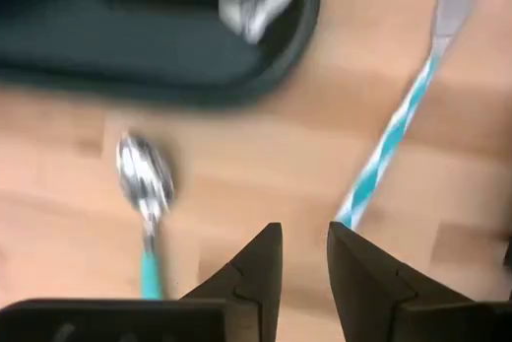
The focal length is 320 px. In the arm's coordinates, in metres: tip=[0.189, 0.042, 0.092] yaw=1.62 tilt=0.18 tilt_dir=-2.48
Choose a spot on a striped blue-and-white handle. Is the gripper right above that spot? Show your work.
Striped blue-and-white handle: at (391, 138)
Going straight down, the gripper lands at: (306, 171)
Gap right in the image: about 0.054 m
Gap up in the image: about 0.022 m
Image right, in the arm's axes = (cos(yaw), sin(yaw)) = (cos(1.62), sin(1.62)) = (-0.049, 0.999)
Image up, in the arm's axes = (-sin(yaw), cos(yaw)) = (-0.999, -0.049)
Move = gap right * image right + gap up * image up = 0.054 * (-0.049, 0.999) + 0.022 * (-0.999, -0.049) = (-0.025, 0.053) m
Target = tip + move = (0.189, 0.042) + (-0.025, 0.053) = (0.164, 0.095) m
Distance to move = sqrt((-0.025)^2 + 0.053^2) = 0.059 m
Lined up (within 0.02 m)? 0.059 >= 0.02, so no
